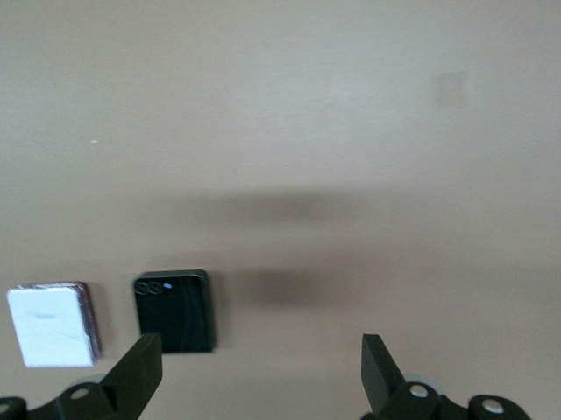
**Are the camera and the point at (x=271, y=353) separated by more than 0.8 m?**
no

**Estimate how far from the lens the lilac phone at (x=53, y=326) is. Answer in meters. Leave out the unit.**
0.333

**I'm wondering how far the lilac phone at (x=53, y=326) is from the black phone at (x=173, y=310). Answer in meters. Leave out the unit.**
0.123

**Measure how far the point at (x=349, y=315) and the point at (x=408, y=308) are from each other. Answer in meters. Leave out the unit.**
0.057

